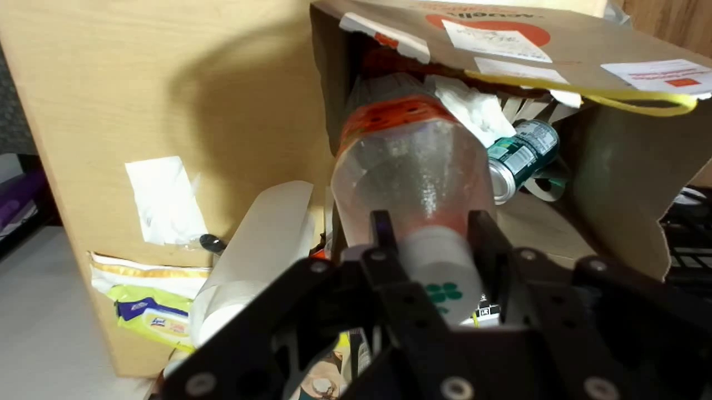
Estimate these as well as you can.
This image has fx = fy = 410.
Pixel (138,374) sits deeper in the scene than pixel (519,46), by 54.9 cm.
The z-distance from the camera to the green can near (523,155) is 43.6 cm.
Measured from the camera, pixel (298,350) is 10.8 cm away.
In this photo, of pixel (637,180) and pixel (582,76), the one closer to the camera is pixel (582,76).
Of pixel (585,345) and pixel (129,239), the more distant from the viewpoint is pixel (129,239).
